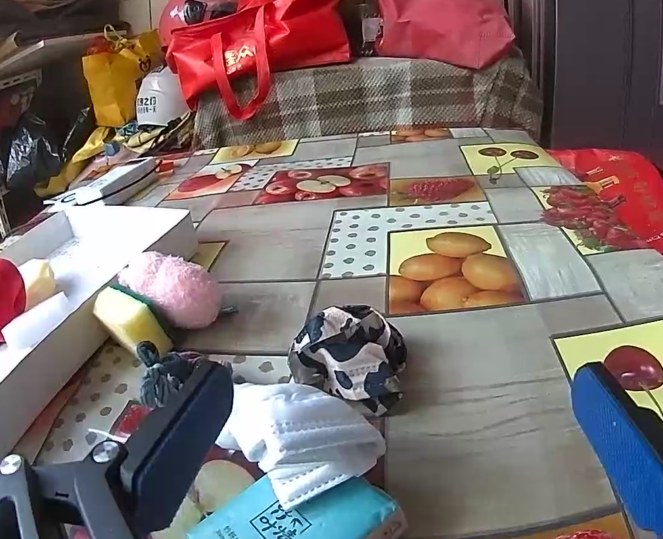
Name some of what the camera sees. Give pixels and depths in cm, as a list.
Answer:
- yellow sponge (131, 322): 23.7 cm
- patterned mask (350, 351): 20.1 cm
- white box (77, 328): 25.2 cm
- white mask (303, 428): 13.6 cm

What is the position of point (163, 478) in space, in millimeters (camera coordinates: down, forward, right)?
(45, 74, -38)

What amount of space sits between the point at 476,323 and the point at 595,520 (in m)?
0.150

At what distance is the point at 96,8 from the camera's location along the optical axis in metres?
0.928

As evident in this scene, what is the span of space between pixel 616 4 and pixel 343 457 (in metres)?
0.877

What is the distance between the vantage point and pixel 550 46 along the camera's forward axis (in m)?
0.627

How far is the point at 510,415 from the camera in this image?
0.600ft

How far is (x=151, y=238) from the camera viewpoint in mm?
396

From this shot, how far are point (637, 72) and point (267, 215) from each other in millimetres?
746

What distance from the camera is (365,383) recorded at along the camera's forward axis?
195 millimetres

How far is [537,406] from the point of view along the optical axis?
183 millimetres

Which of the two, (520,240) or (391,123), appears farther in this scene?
(391,123)

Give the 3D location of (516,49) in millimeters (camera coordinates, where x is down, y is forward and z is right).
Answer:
(-413, 620, 332)

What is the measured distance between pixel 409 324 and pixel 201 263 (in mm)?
210

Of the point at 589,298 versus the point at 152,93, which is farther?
the point at 152,93

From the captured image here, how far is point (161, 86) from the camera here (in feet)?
3.009

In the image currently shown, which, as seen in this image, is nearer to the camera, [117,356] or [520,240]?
[117,356]

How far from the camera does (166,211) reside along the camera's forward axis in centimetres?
38.6
